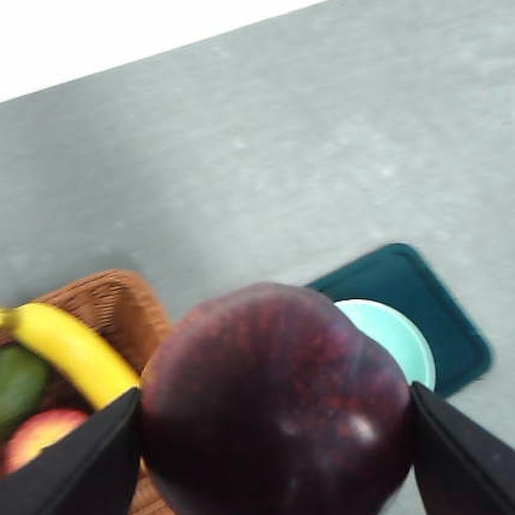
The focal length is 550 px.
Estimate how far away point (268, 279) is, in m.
0.568
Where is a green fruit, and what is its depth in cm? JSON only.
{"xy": [4, 390], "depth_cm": 42.7}
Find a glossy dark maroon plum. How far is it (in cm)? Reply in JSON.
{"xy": [275, 419], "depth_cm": 9.8}
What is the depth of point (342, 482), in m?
0.098
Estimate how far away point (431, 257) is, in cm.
60.2
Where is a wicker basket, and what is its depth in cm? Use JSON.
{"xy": [118, 297], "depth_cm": 48.9}
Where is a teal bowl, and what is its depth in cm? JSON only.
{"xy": [396, 342], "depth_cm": 51.2}
